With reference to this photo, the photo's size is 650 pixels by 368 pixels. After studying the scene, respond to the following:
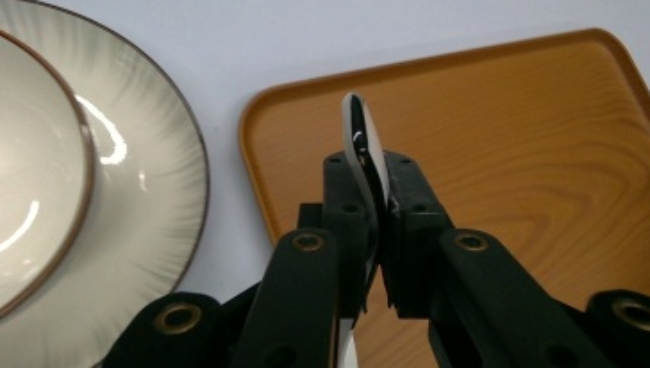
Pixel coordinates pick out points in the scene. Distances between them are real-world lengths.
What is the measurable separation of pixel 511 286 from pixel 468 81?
0.265m

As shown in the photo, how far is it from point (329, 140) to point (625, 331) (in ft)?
0.663

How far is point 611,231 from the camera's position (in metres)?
0.302

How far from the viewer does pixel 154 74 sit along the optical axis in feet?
0.649

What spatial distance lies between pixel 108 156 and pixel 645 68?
1.586 ft

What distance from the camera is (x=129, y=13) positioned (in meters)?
0.228

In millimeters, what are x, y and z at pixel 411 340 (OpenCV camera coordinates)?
(52, 93, 228)

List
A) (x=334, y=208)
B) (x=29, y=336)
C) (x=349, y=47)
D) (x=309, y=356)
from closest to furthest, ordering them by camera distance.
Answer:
(x=309, y=356) → (x=334, y=208) → (x=29, y=336) → (x=349, y=47)

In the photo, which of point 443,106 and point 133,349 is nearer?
point 133,349

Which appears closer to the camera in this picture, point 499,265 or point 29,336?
point 499,265

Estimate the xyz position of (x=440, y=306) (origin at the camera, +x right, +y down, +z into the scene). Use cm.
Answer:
(2.3, 2.5, 7.8)

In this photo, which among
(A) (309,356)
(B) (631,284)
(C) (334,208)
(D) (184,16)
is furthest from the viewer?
(B) (631,284)

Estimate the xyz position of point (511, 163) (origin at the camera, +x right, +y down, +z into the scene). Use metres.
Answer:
(0.141, -0.016, 0.287)

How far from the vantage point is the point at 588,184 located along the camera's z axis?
307mm

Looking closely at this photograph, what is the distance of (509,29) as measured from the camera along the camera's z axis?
326 millimetres

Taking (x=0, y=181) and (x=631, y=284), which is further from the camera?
(x=631, y=284)

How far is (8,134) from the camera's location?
184mm

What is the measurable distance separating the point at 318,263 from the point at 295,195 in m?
0.161

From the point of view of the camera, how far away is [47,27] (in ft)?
0.625

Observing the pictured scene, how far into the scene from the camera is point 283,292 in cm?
6.2

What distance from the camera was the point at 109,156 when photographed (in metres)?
0.202

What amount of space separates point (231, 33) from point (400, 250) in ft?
0.687

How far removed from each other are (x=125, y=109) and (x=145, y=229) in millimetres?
64
